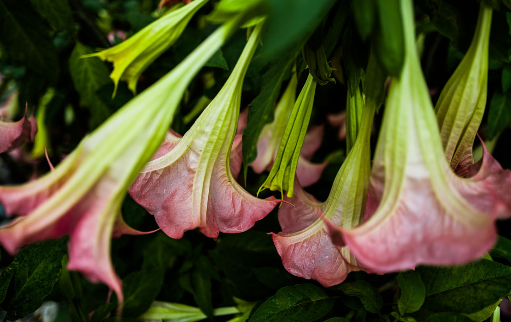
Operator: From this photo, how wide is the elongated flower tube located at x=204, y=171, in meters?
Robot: 0.119 m
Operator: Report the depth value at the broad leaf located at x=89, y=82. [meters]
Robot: 0.655 m
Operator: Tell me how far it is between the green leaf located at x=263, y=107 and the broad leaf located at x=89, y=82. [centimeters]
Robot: 33.0 cm
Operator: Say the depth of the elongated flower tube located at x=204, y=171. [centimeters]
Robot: 40.2 cm
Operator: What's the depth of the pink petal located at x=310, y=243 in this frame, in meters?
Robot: 0.405 m
